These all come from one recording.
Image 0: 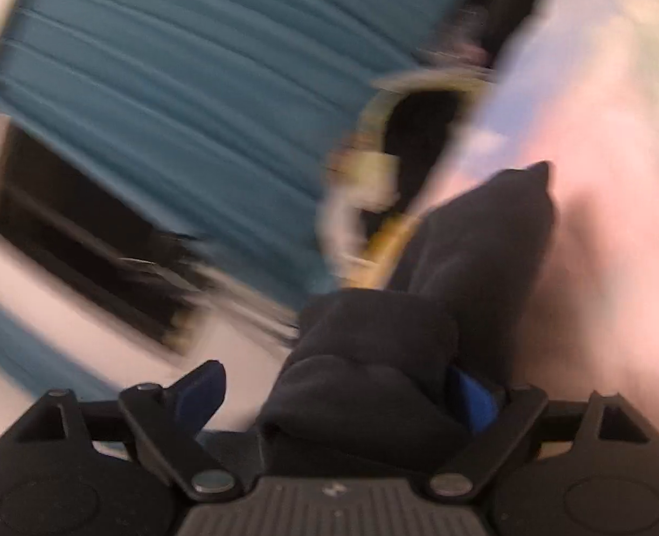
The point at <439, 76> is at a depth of 1.07 m.
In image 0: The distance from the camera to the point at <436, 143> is 1.02 m.
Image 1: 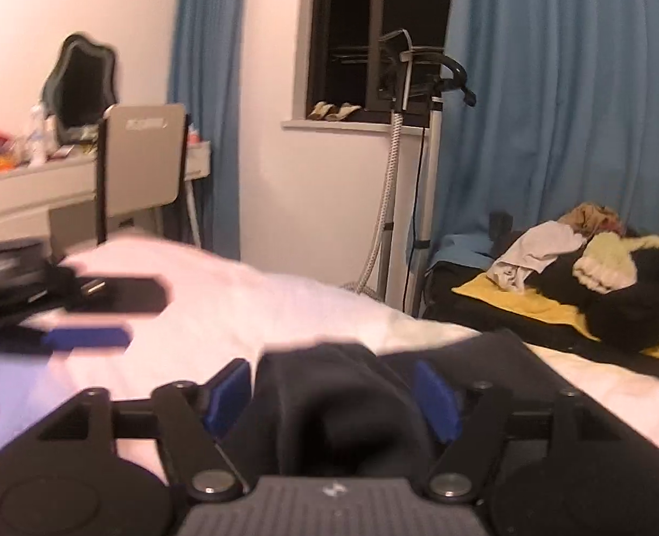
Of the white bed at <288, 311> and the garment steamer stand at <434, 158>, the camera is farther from the garment steamer stand.
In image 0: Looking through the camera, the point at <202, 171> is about 1.54 m away.
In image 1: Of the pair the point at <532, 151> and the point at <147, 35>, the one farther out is the point at <147, 35>.
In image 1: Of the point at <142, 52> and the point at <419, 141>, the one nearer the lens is the point at <419, 141>.
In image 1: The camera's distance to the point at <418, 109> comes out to 1.13 m.
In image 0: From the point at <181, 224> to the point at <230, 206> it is 0.21 m.
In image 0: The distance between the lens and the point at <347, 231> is 1.27 m.
